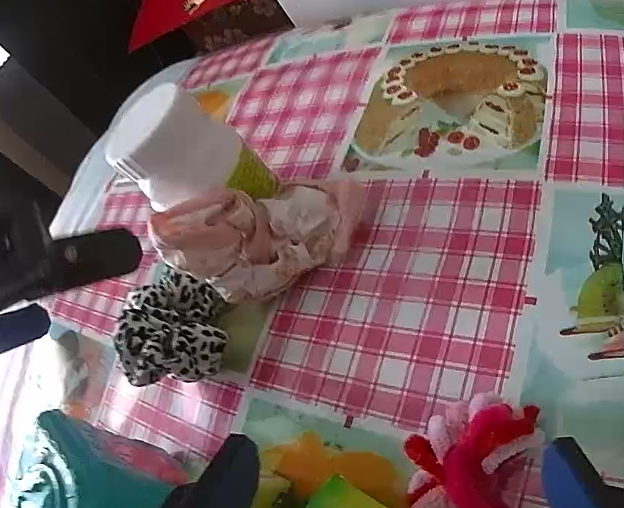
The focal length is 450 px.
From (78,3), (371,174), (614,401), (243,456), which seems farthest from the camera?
(78,3)

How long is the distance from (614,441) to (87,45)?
0.79m

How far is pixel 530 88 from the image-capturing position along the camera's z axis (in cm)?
22.4

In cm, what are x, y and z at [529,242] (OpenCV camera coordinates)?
(9.4, -0.7, 18.1)

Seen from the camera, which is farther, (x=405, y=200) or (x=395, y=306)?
(x=405, y=200)

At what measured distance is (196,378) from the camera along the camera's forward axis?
0.689ft

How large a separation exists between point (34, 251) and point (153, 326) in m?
0.13

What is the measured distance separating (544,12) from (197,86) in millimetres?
322

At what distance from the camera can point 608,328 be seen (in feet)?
0.47

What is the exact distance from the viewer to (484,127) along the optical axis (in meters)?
0.23

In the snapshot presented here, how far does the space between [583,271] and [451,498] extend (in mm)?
107

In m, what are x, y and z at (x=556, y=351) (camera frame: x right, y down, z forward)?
(0.093, 0.036, 0.151)

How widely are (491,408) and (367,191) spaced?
0.474 feet

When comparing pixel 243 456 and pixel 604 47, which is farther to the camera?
pixel 604 47

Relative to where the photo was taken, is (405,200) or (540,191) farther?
(405,200)

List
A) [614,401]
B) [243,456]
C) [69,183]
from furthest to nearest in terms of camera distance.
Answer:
1. [69,183]
2. [614,401]
3. [243,456]

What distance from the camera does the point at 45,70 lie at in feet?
1.87

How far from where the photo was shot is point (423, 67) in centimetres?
27.4

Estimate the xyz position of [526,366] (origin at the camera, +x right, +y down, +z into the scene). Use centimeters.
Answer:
(8.2, 4.2, 15.5)

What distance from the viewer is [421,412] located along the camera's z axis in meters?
0.17

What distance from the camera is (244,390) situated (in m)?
0.22

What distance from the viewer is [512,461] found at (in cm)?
13.9

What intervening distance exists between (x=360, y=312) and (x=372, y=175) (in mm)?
83
